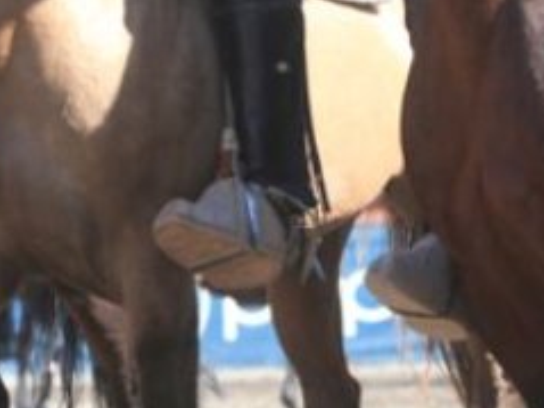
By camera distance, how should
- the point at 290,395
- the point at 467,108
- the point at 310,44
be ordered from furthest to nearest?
the point at 290,395 > the point at 310,44 > the point at 467,108

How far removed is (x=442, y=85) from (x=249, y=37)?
129cm

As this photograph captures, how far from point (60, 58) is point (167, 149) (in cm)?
43

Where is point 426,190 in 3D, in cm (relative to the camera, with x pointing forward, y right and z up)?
(1550, 37, 3)

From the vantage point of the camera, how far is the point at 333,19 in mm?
19108

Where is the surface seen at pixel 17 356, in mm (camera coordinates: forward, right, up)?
(24249, -960, -574)

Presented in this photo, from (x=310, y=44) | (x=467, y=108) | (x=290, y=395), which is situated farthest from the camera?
(x=290, y=395)

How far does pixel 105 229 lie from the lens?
1607 cm

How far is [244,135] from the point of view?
1644cm

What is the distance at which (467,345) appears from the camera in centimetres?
2203

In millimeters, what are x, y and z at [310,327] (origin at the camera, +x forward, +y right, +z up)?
(19296, 116, -368)

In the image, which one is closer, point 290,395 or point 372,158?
point 372,158

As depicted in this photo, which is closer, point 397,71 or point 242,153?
point 242,153

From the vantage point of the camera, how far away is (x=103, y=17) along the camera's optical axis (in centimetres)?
1621

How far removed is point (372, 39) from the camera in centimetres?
1941

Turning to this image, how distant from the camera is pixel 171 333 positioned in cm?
1611

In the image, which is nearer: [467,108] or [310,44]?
[467,108]

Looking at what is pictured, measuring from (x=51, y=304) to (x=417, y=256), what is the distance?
7.04m

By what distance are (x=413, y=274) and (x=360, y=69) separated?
3145mm

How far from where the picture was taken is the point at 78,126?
15961 millimetres

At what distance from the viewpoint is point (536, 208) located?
1470 centimetres

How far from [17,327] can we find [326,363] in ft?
17.2

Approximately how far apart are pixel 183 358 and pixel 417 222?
152 inches
